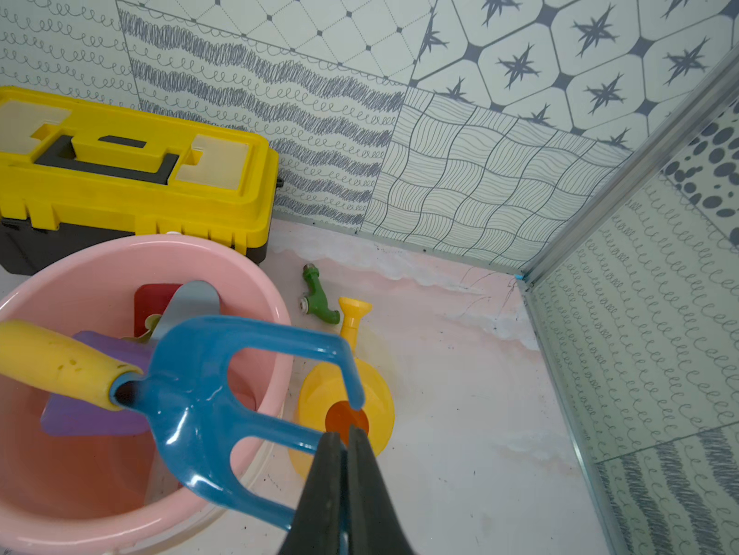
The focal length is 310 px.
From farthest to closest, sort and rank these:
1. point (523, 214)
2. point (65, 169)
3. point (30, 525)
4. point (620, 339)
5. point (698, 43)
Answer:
1. point (523, 214)
2. point (620, 339)
3. point (698, 43)
4. point (65, 169)
5. point (30, 525)

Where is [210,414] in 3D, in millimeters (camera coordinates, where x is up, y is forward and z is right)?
(-45, 106, -57)

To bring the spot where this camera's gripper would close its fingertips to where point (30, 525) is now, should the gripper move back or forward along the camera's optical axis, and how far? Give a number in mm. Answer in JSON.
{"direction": "forward", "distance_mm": 50}

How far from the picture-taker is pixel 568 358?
630mm

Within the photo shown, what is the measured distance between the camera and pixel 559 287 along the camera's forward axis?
682 mm

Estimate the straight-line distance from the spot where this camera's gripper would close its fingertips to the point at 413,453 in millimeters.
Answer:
361

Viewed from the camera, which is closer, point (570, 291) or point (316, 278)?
point (316, 278)

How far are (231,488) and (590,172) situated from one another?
670 millimetres

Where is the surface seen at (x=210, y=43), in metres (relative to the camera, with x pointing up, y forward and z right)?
(0.310, 0.413, -0.228)

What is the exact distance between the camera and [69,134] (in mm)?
326

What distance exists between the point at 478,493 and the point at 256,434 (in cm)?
40.3

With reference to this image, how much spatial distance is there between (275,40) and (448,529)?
620 millimetres

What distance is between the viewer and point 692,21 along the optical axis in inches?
16.60

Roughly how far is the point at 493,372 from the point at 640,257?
28.5cm

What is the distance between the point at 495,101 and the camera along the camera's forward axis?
0.481 metres

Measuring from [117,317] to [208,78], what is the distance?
1.178 ft

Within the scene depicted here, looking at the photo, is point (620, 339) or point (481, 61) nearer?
point (481, 61)

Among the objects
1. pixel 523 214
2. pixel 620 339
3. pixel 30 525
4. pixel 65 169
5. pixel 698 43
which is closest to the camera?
pixel 30 525

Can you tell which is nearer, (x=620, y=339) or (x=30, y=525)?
(x=30, y=525)

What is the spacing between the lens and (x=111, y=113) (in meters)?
0.358

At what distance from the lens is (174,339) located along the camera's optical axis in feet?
0.340

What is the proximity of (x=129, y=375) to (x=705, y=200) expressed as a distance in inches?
26.05

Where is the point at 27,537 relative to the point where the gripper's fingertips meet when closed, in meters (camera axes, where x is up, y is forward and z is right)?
(-0.075, 0.048, -0.166)

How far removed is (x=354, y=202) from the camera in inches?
23.89

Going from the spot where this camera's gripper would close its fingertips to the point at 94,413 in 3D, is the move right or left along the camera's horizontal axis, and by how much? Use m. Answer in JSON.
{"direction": "left", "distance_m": 0.190}

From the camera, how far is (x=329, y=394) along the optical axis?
297 millimetres

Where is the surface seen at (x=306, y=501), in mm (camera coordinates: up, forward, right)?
(-45, 67, -14)
